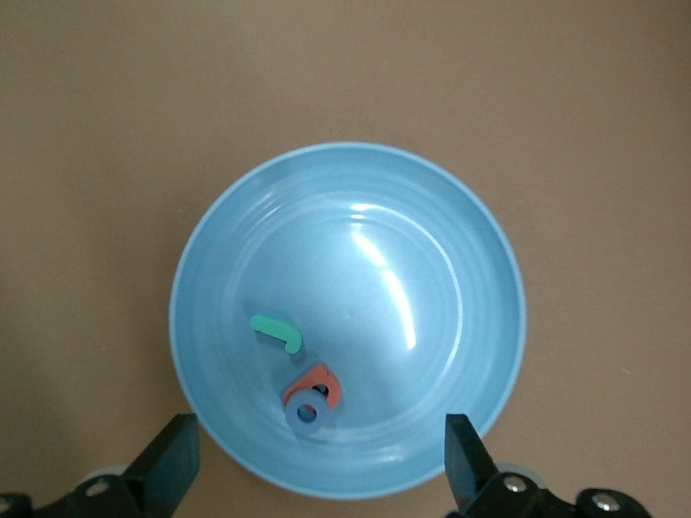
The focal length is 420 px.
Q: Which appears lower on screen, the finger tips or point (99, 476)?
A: point (99, 476)
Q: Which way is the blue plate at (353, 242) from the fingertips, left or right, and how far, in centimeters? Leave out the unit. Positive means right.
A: 1.3
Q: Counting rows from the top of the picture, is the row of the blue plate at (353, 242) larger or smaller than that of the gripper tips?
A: smaller
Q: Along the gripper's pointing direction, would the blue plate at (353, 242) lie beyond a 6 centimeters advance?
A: yes
